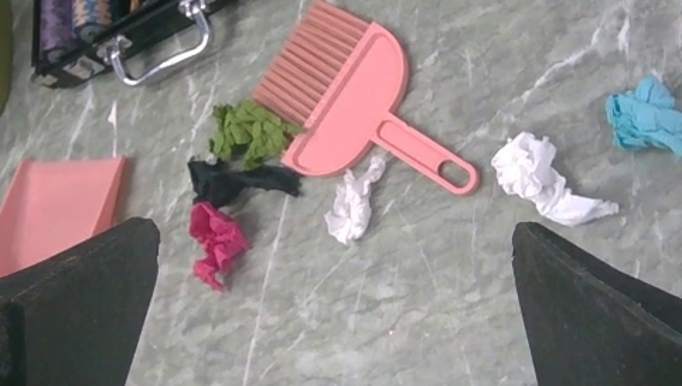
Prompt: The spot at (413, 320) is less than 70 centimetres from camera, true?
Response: yes

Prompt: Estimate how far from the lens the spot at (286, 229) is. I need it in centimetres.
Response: roughly 44.2 centimetres

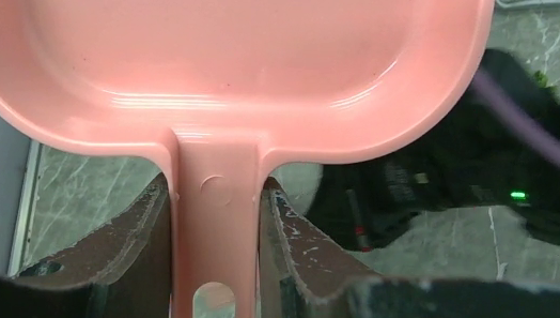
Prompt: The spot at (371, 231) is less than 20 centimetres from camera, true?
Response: no

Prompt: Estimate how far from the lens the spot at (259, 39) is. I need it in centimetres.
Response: roughly 14.2 centimetres

